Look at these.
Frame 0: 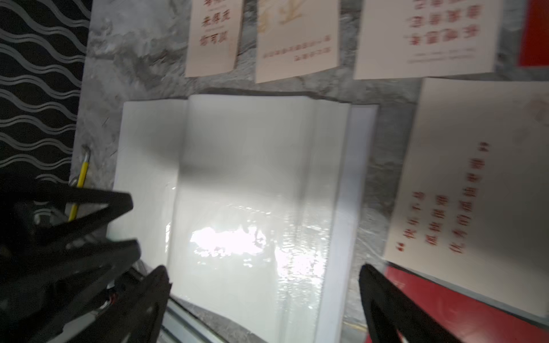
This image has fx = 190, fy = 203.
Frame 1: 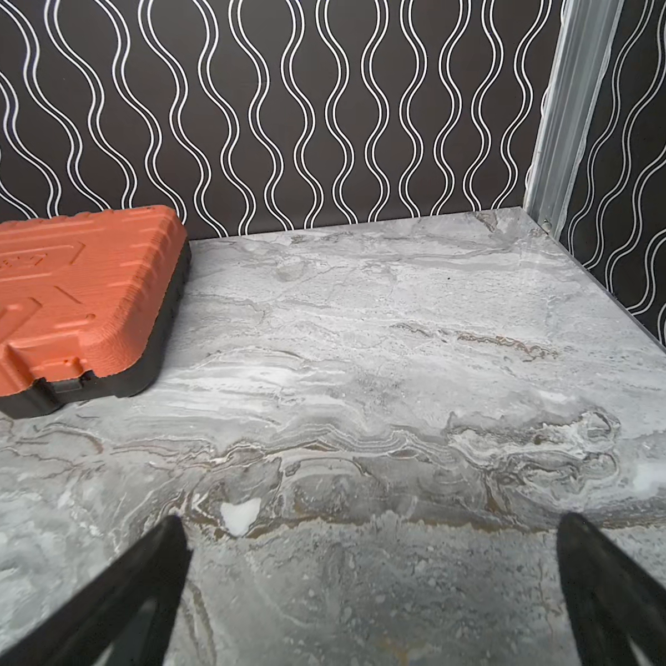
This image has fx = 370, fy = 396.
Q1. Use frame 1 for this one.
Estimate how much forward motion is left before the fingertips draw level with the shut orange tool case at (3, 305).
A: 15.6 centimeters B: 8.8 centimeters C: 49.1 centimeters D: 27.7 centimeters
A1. A

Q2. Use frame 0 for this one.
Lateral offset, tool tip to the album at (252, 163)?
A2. left 1.7 centimeters

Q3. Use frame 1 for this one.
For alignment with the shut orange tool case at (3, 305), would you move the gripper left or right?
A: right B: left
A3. B

